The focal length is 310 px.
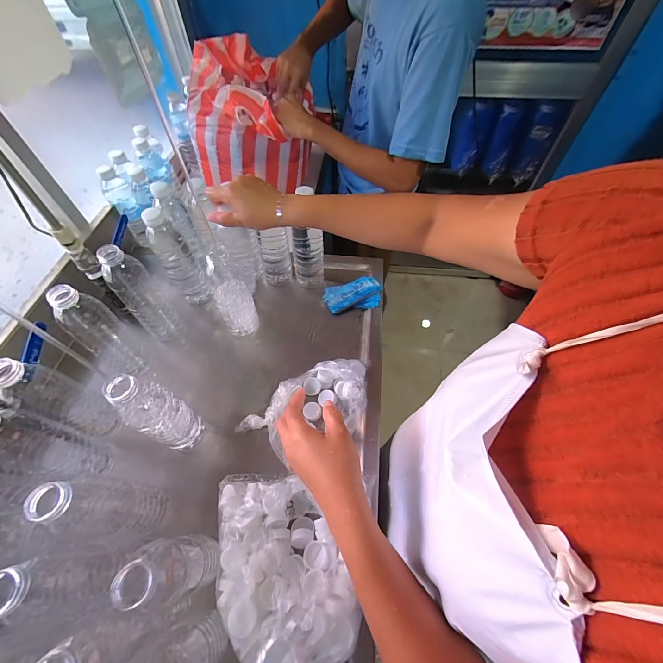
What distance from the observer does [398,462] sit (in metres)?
0.44

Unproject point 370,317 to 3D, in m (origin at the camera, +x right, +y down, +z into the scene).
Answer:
(0.079, -0.028, 0.622)

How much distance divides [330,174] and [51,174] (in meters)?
0.96

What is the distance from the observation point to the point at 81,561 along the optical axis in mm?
363

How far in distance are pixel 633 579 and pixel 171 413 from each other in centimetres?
44.4

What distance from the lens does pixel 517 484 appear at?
0.722ft

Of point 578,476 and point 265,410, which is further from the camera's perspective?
point 265,410

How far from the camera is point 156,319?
58.5 centimetres

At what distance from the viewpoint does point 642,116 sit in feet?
3.64

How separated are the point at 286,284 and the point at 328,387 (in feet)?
0.85

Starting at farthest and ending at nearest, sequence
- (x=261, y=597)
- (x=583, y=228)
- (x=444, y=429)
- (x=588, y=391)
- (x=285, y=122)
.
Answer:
(x=285, y=122)
(x=261, y=597)
(x=444, y=429)
(x=583, y=228)
(x=588, y=391)

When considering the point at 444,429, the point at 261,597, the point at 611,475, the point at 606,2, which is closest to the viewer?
the point at 611,475

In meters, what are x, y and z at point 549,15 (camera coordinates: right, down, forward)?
(0.676, -0.979, 0.945)

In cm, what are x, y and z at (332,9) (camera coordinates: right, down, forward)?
(0.3, -78.0, 73.8)

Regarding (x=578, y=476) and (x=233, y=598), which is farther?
(x=233, y=598)

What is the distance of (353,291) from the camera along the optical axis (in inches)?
25.52

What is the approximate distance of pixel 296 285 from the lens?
26.47 inches

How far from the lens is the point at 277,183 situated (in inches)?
33.06

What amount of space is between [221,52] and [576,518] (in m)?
1.14

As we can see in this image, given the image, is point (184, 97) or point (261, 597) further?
point (184, 97)

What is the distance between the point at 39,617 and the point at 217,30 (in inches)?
60.15

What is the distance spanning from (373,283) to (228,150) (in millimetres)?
514

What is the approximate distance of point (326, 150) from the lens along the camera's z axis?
671mm
